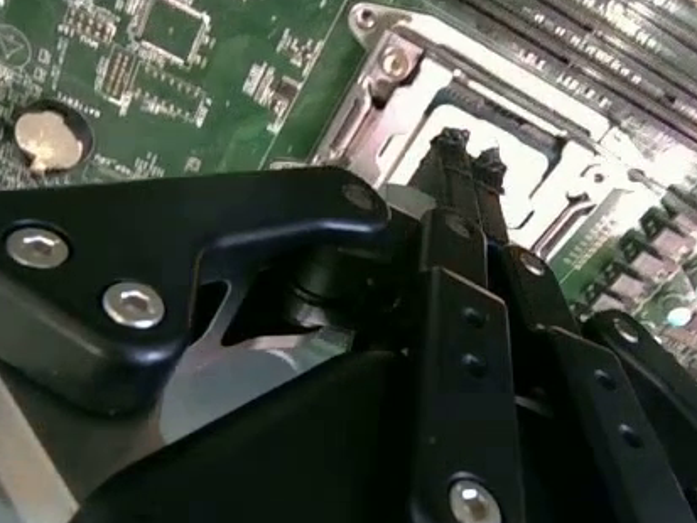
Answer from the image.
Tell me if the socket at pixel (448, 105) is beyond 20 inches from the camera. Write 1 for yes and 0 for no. 0
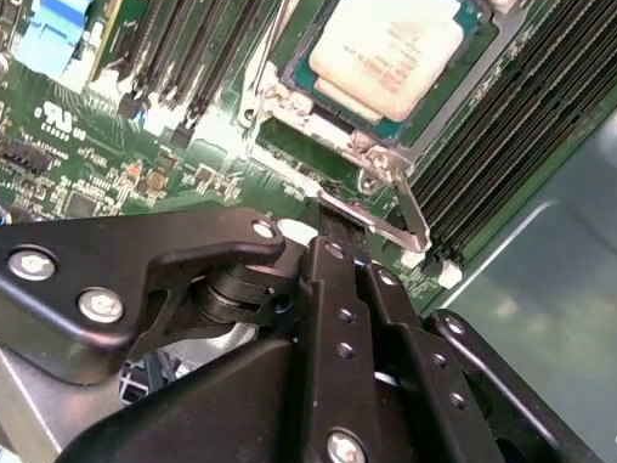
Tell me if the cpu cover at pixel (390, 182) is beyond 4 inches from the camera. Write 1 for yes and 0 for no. 1
